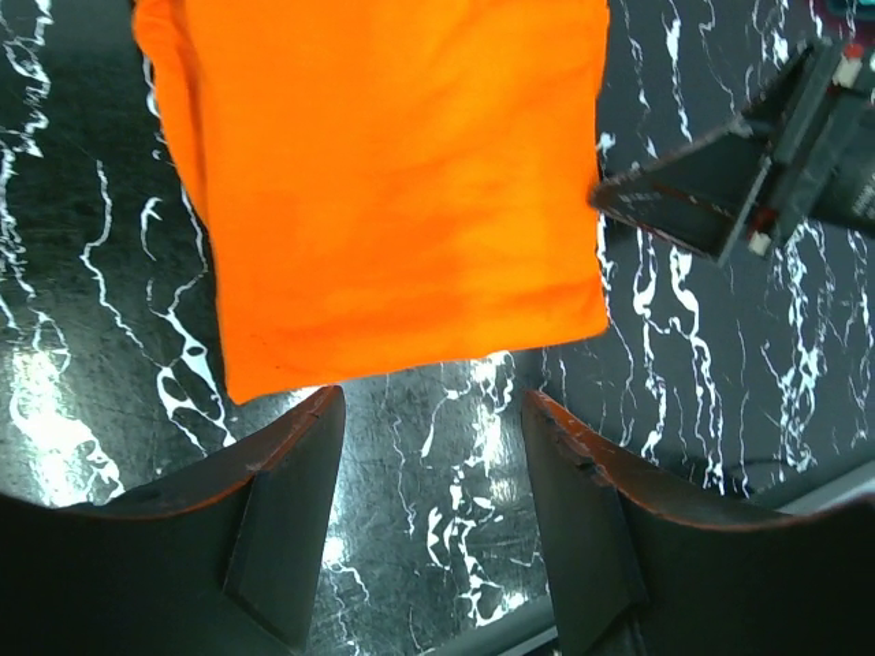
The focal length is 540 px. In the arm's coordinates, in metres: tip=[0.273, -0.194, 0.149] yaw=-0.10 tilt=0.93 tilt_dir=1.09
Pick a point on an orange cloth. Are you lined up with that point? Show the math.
Orange cloth: pixel (384, 157)
Going straight down, the gripper lands at: (321, 365)
Gap right in the picture ~ 0.027 m
Gap up in the picture ~ 0.101 m
Picture right, in the arm's axes = (cos(yaw), sin(yaw)) = (cos(-0.10), sin(-0.10)) = (0.995, -0.100)
Picture up, in the arm's axes = (-sin(yaw), cos(yaw)) = (0.100, 0.995)
Move = gap right * picture right + gap up * picture up = 0.027 * (0.995, -0.100) + 0.101 * (0.100, 0.995) = (0.037, 0.098) m
New position = tip + move = (0.273, -0.194) + (0.037, 0.098) = (0.310, -0.096) m
Length of the move = sqrt(0.037**2 + 0.098**2) = 0.105 m
Lined up (within 0.02 m)? 0.105 >= 0.02, so no
